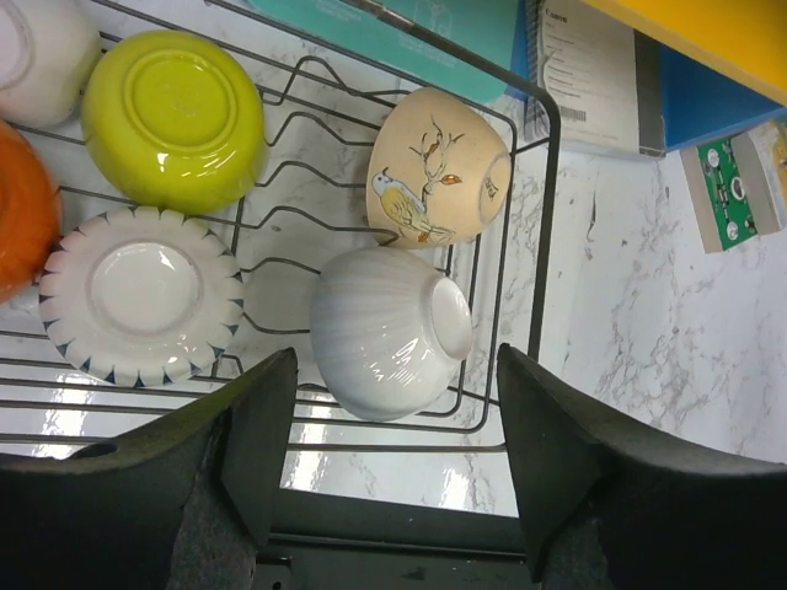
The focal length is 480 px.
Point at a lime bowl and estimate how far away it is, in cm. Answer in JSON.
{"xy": [174, 117], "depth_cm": 27.0}
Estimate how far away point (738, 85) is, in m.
0.48
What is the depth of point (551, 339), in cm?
47.6
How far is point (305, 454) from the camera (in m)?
0.37
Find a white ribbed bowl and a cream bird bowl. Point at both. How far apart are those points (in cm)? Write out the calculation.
White ribbed bowl: pixel (387, 325), depth ≈ 27.5 cm
Cream bird bowl: pixel (437, 166), depth ≈ 29.1 cm
Gap in the image plane ≈ 9.9 cm
Depth gap = 29.1 − 27.5 = 1.6 cm
Straight-line distance = √(gap in the image plane² + depth gap²) = √(9.9² + 1.6²) = 10.0 cm
